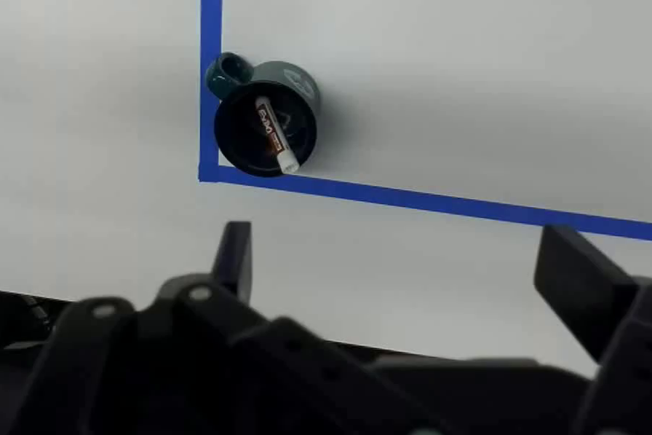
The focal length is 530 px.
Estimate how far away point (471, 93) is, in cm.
57.6
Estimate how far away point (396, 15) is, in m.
0.549
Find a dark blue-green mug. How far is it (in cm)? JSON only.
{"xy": [234, 143], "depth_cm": 55.5}
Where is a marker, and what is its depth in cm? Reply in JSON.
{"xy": [275, 136], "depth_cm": 53.8}
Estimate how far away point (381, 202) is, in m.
0.654
